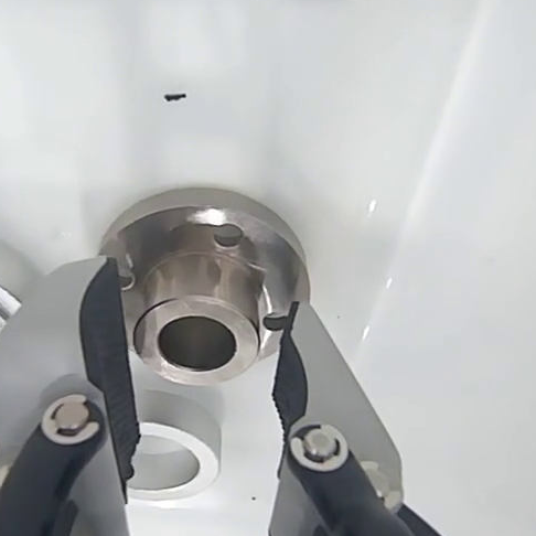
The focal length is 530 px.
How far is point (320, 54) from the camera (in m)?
0.10
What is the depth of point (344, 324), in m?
0.15
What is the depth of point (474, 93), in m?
0.11
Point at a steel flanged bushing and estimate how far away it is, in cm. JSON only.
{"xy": [204, 247], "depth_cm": 12.3}
